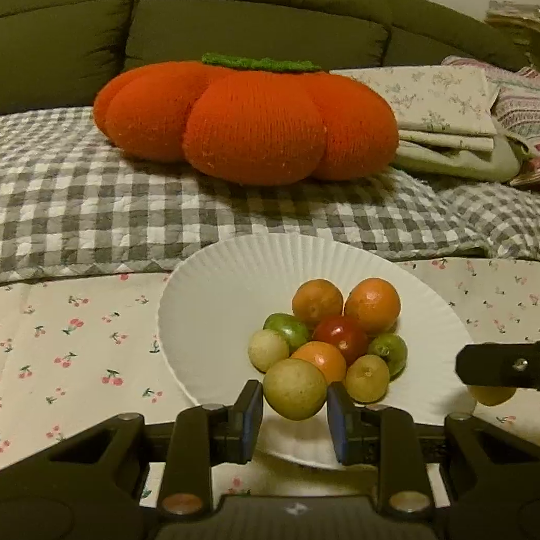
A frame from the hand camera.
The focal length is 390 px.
Is the tan round fruit at (293,384)'s width under 1 cm? (Y/N)
N

Which is farther out, the tan round fruit at (293,384) or the orange pumpkin cushion at (244,127)? Answer in a sentence.
Measured from the camera, the farther of the tan round fruit at (293,384) and the orange pumpkin cushion at (244,127) is the orange pumpkin cushion.

